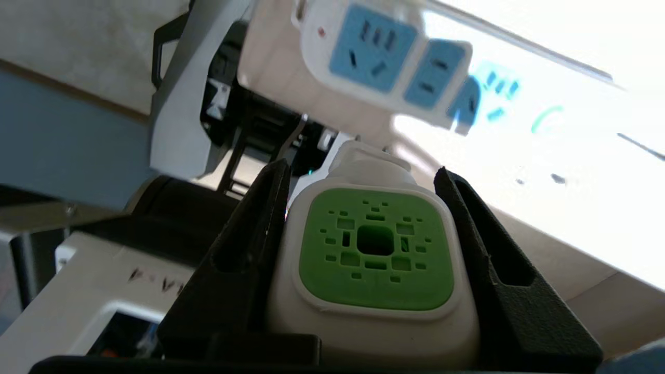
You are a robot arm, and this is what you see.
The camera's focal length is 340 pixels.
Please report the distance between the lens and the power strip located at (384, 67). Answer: 0.173 metres
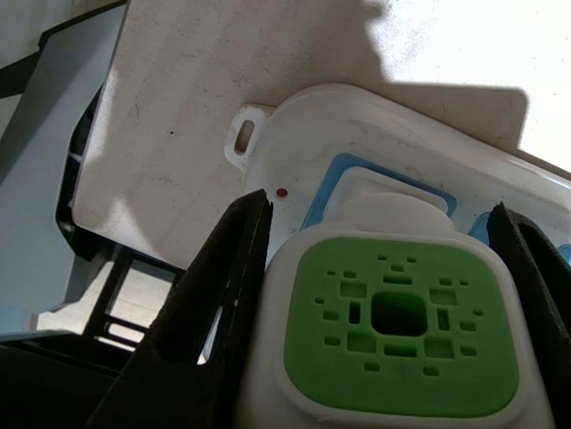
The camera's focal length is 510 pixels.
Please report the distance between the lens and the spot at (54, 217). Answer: 0.804 metres
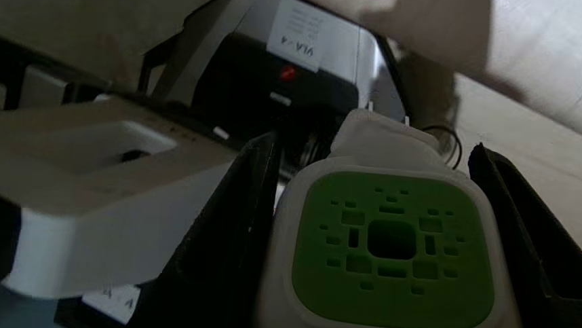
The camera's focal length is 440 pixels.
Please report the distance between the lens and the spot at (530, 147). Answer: 0.817 metres
